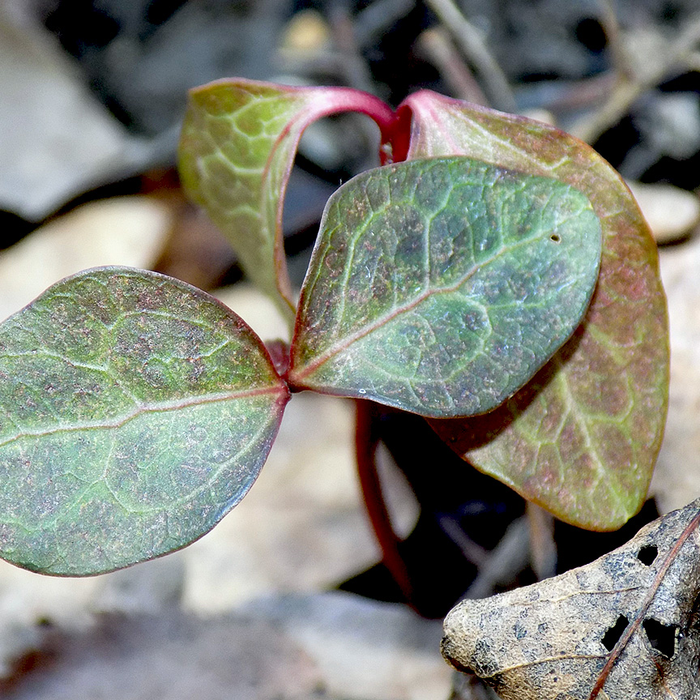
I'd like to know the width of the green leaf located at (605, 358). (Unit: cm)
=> 1.6 cm
